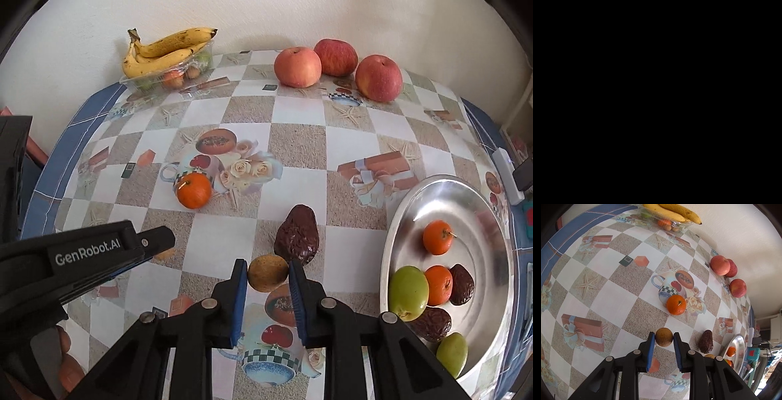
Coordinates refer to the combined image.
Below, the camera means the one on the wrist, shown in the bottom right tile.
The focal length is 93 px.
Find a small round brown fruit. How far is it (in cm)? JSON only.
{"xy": [663, 337], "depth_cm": 11.4}
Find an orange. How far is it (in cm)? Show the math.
Pixel: (676, 304)
Endpoints: (676, 294), (676, 315)
Apparent span = 315 - 294 = 21 px
Real span ≈ 3.6 cm
Distance = focal length · real span / apparent span = 93 · 3.6 / 21 = 15.9 cm
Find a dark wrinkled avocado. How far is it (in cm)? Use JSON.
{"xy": [706, 343], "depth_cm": 16.7}
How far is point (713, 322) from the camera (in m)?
0.220
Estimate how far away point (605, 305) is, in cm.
13.2
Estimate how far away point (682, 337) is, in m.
0.178
